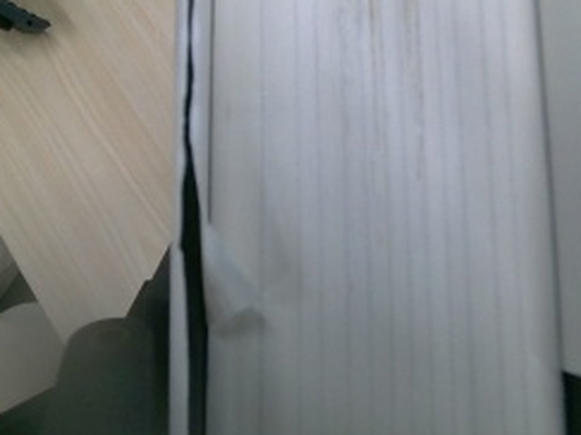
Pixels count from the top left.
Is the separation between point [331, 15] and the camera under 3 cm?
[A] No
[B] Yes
[A]
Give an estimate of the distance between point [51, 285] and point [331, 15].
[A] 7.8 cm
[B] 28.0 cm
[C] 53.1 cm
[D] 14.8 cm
[B]
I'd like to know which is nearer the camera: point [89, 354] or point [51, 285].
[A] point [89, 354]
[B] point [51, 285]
[A]
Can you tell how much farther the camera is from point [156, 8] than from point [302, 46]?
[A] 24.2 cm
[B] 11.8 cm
[A]
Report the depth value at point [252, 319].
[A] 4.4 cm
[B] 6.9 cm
[B]
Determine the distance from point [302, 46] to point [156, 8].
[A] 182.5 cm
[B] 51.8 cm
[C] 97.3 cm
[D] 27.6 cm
[D]
